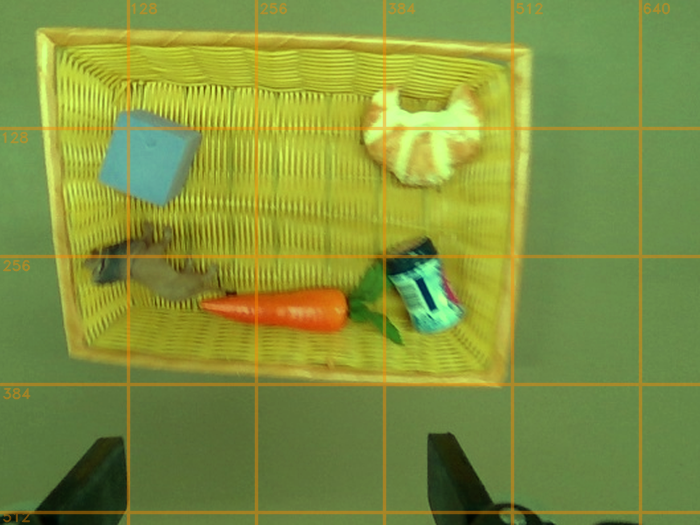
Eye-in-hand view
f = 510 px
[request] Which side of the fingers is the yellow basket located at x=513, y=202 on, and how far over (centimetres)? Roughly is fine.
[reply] 18 centimetres to the right
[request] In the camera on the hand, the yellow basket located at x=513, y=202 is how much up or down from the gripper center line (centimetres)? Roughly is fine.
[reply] 7 centimetres up
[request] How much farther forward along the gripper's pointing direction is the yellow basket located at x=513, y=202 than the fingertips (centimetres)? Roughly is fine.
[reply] Approx. 27 centimetres
